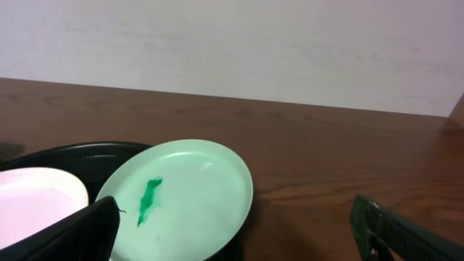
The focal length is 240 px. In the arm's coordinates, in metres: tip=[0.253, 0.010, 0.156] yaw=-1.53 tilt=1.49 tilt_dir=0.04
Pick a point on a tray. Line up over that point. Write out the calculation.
Tray: at (73, 153)
Spot straight below the gripper: below the image
Gap right in the image ≈ -0.224 m
Gap up in the image ≈ 0.211 m
Image right, in the arm's axes = (cos(yaw), sin(yaw)) = (cos(-1.53), sin(-1.53)) = (0.041, -0.999)
Image up, in the arm's axes = (-sin(yaw), cos(yaw)) = (0.999, 0.041)
Move = gap right * image right + gap up * image up = -0.224 * (0.041, -0.999) + 0.211 * (0.999, 0.041) = (0.202, 0.232) m
Goal = tip + move = (0.253, 0.010) + (0.202, 0.232) = (0.455, 0.242) m
Distance to move = sqrt(0.202^2 + 0.232^2) = 0.308 m
Lined up before moving (within 0.02 m)? 0.308 >= 0.02, so no
